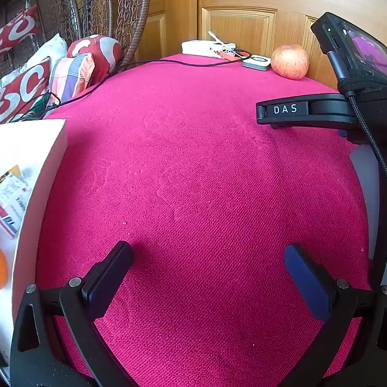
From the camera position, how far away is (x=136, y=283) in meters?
0.10

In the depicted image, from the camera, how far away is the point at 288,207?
128 millimetres

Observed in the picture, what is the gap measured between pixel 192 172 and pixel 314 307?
131 millimetres

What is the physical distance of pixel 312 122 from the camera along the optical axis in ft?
0.33

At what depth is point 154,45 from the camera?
1.722 ft

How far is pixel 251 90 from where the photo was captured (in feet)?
0.82

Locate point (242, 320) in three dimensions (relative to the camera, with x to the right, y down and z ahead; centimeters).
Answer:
(2.7, 7.5, 8.6)

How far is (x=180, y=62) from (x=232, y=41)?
7.49 inches

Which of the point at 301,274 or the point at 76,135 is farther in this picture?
the point at 76,135

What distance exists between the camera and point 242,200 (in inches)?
5.31

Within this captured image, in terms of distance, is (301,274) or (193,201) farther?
(193,201)

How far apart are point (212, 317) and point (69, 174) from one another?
7.35 inches

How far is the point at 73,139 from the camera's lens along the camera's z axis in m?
0.21

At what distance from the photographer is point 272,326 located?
8.1cm

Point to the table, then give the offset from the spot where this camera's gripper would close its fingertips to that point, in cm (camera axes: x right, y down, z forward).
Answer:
(198, 166), offset (-0.6, -5.9, 2.8)

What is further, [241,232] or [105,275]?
[241,232]

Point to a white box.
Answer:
[43,166]

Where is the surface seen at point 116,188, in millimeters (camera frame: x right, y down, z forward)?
(-67, -4, 149)

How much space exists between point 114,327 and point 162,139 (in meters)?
0.17
